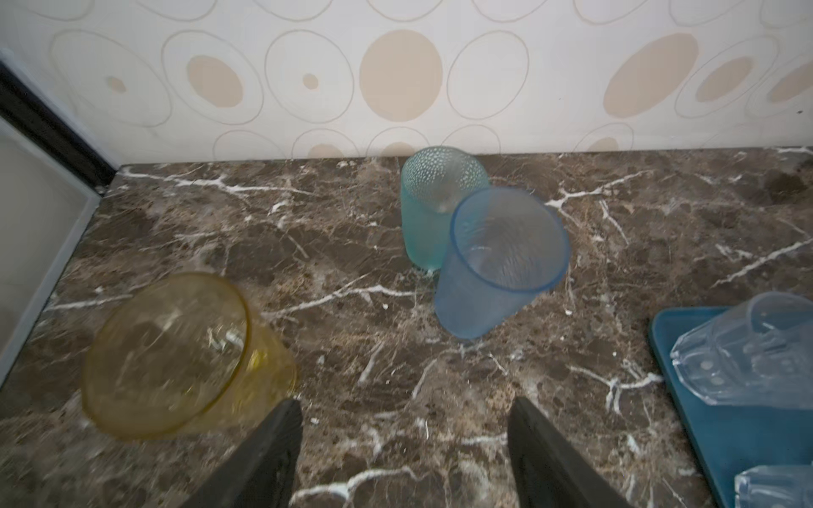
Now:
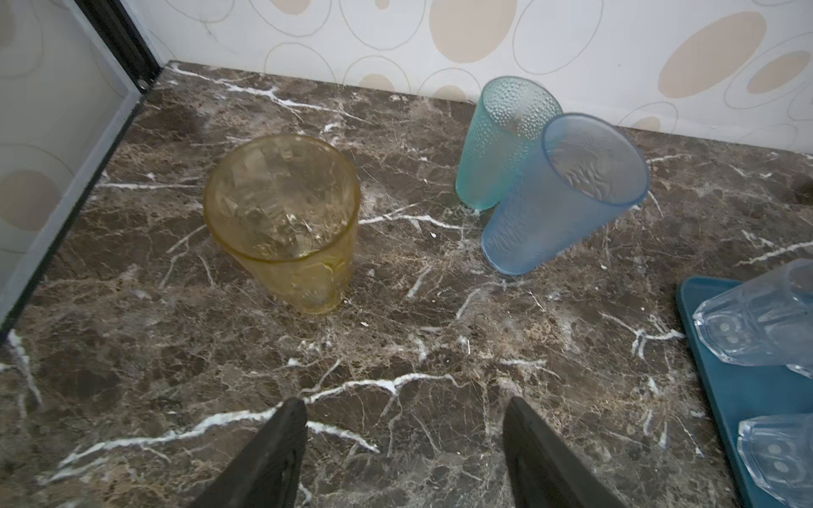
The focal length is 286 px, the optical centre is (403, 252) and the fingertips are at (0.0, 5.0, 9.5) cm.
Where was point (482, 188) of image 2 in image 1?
[427, 252]
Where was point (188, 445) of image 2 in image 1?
out of view
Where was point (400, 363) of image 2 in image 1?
[353, 460]
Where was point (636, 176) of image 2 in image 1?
[557, 252]
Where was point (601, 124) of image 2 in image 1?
[519, 193]
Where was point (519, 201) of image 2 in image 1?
[447, 280]
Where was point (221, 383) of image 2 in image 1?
out of view
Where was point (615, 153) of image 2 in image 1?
[534, 227]
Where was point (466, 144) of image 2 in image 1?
[403, 215]
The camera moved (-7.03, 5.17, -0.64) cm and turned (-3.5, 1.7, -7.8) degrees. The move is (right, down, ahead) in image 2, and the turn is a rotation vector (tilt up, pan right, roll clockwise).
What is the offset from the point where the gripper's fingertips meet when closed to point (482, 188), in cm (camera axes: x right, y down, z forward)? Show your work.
In image 1: (427, 252)
Lens distortion: small
Without the rotation = (427, 252) rotated by (3.5, -1.7, 7.8) degrees = (419, 237)
Shift in x = 419 - 482 = -63 px
Pixels from centre = 419 - 403 = 16 px
Depth = (focal length * move right - pixels from centre * move ahead) / shift = (286 * (-7.03) - 16 * (-0.64)) / (-63) = (-2010.58 - (-10.24)) / (-63) = -2000.34 / (-63) = 31.8 cm
Right of the camera ≈ 8.8 cm
Down from the camera ≈ -6.7 cm
Offset = (right, down, depth) - fingertips = (8.8, -6.7, 31.8) - (0.0, 5.0, 9.5) = (8.8, -11.7, 22.3) cm
If I closed now, would that point be between the fingertips? no
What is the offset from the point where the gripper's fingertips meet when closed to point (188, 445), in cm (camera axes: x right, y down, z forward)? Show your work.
In image 1: out of view, so can't triangulate
Estimated depth ≈ 21.9 cm
Right of the camera ≈ -16.5 cm
Down from the camera ≈ 13.9 cm
Offset = (right, down, depth) - fingertips = (-16.5, 13.9, 21.9) - (0.0, 5.0, 9.5) = (-16.5, 8.9, 12.4) cm
If I closed now, would that point be between the fingertips? no
